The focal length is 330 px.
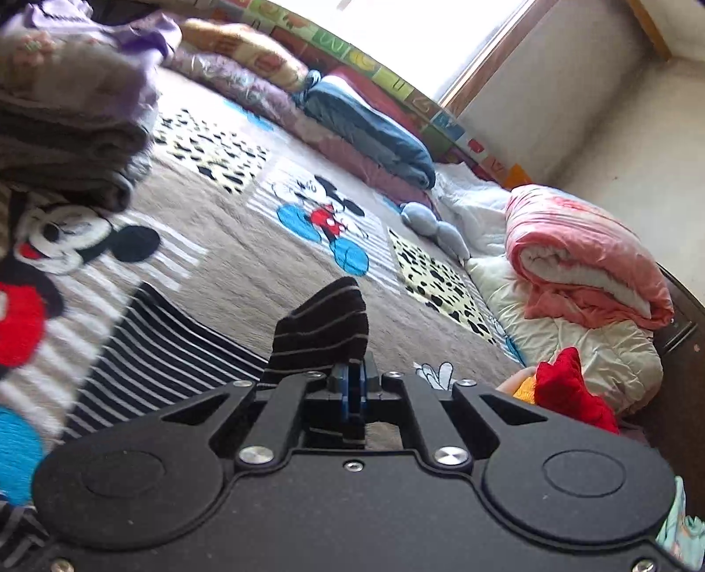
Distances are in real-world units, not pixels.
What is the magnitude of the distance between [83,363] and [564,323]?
0.890 m

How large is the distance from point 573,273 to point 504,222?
1.440 ft

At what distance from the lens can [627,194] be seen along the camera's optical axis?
3.685ft

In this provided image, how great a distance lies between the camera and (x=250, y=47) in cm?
90.8

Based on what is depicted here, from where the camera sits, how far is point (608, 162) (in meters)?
1.275

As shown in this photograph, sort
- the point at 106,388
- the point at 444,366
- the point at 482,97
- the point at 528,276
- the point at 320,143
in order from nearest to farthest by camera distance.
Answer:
the point at 106,388, the point at 444,366, the point at 528,276, the point at 320,143, the point at 482,97

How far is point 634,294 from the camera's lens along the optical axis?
2.188ft

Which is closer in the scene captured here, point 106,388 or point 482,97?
point 106,388

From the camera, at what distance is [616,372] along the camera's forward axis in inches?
23.35

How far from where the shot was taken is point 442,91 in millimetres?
1401

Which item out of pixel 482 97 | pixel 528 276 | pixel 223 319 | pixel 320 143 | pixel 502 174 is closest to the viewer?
pixel 223 319

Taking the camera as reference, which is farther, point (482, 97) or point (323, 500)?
point (482, 97)

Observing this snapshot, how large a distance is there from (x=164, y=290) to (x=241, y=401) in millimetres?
241

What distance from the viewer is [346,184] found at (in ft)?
2.920

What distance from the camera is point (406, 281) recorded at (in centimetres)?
62.4

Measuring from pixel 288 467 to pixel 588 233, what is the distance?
3.089ft

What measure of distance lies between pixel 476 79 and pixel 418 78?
0.942 ft

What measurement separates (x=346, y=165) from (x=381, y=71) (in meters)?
0.640

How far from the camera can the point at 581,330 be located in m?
0.677

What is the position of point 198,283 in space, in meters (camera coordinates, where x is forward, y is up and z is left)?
(0.306, 0.000, 0.158)

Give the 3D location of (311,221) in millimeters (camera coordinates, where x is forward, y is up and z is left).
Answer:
(568, 108, 76)

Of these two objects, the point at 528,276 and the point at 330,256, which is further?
the point at 528,276

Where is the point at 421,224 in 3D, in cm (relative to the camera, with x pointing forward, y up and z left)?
(94.7, 17.5, -19.9)
